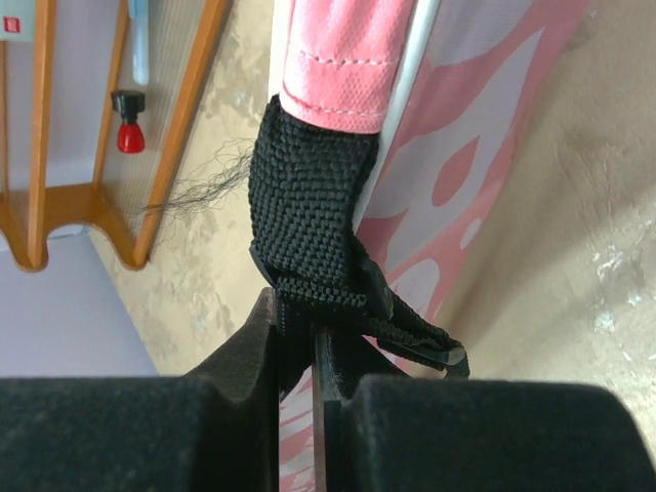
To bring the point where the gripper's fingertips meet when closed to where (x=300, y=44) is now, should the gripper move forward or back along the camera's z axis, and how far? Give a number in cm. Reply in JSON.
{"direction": "back", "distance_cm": 6.2}

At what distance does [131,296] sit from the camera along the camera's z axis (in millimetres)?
774

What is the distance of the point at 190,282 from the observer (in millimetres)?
618

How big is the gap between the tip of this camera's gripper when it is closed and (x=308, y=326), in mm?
43

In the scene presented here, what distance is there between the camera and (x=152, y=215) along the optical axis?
23.94 inches

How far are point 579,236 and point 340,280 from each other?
230mm

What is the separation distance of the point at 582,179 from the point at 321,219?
22.9 centimetres

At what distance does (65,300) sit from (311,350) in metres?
0.86

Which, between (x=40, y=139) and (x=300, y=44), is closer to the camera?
(x=300, y=44)

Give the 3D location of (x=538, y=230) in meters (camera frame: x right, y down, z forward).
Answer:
(0.134, -0.010, 0.290)

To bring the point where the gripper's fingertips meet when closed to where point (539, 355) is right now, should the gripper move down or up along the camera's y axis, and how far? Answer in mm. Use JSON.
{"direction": "down", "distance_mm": 57}

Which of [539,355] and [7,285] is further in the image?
[7,285]

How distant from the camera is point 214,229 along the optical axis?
0.54m

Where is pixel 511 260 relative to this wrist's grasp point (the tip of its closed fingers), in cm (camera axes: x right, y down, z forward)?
(13.3, -0.8, 15.7)

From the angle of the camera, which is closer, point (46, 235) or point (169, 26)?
point (169, 26)

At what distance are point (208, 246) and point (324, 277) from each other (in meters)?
0.48

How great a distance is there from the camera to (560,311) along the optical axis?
0.958 ft

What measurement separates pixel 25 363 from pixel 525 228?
2.564ft

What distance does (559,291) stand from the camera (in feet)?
0.95

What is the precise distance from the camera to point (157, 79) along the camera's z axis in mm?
525

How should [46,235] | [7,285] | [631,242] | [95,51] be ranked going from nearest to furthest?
[631,242], [95,51], [46,235], [7,285]

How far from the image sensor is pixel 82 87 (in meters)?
0.60

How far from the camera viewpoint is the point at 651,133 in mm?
241

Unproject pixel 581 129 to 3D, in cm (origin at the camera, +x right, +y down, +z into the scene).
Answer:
(14.5, -6.6, 26.2)

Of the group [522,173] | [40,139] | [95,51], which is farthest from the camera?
[95,51]

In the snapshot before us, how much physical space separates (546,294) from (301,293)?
0.796ft

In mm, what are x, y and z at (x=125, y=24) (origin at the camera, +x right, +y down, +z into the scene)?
(-254, -278, 544)
